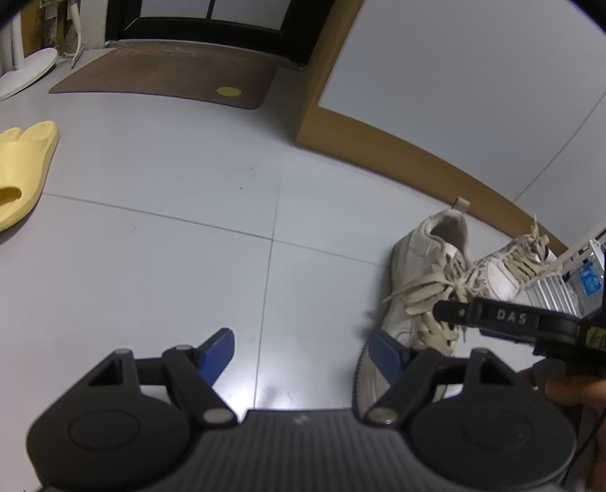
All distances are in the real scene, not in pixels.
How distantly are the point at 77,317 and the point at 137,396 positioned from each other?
229 mm

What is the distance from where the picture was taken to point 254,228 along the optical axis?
0.335 meters

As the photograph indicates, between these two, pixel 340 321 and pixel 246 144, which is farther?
pixel 246 144

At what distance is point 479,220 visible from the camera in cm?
56.4

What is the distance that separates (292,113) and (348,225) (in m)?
0.311

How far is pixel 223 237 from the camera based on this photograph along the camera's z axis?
1.028 ft

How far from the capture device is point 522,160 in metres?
0.397

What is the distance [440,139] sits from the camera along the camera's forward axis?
40.4cm

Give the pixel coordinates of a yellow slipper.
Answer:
(23, 170)

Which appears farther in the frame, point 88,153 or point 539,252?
point 539,252

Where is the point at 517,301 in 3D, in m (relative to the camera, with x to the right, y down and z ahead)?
(0.462, 0.074, 0.460)

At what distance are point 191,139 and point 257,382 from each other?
37.3cm

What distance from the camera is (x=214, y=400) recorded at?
0.066m

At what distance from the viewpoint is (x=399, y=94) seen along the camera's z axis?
347mm

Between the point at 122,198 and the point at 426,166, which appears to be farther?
the point at 426,166

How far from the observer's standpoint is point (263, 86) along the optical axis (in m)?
0.567

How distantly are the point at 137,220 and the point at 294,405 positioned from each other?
0.882ft

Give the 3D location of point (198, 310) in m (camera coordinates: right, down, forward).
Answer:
(-0.101, 0.042, 0.260)
